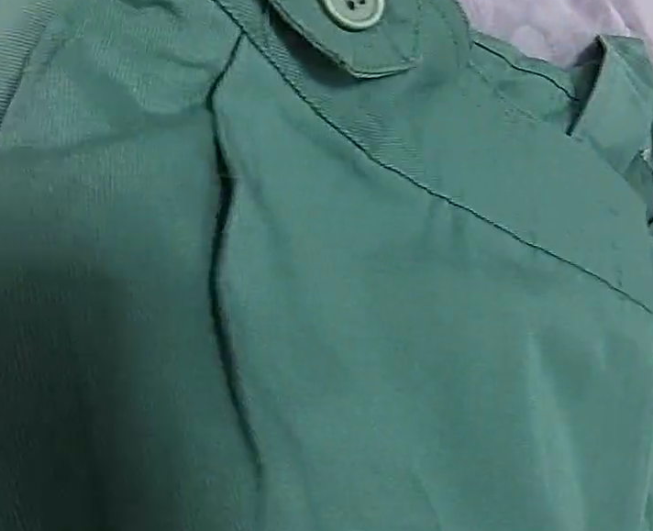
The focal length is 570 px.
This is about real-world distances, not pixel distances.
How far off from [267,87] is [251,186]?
0.026 metres

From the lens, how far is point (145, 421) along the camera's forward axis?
8.6 cm

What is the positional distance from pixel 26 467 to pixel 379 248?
0.300 ft

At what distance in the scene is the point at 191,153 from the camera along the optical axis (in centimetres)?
10.7

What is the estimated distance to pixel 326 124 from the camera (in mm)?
133

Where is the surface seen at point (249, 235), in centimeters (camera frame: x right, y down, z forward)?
(-1.5, -0.6, 10.9)

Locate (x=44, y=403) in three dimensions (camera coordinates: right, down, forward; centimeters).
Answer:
(-4.4, 2.0, 7.8)

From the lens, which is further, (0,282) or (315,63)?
(315,63)

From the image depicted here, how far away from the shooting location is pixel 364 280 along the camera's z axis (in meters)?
0.130

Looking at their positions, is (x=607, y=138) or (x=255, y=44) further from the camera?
(x=607, y=138)

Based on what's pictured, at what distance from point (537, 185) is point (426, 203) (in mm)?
61

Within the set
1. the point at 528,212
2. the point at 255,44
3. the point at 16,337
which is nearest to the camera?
the point at 16,337

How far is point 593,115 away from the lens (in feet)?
0.736

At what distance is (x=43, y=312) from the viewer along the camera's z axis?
82mm

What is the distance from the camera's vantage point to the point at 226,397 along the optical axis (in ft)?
0.314

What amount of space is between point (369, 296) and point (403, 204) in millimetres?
29

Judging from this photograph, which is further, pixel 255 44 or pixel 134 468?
pixel 255 44

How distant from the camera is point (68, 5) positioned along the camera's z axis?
94 mm

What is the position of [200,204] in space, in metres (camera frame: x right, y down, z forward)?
(-0.024, -0.012, 0.106)

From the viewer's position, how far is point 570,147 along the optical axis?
0.208 m

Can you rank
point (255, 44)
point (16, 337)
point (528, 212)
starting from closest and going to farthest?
point (16, 337)
point (255, 44)
point (528, 212)

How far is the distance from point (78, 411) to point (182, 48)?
0.240 feet

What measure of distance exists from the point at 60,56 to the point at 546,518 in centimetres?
17.4
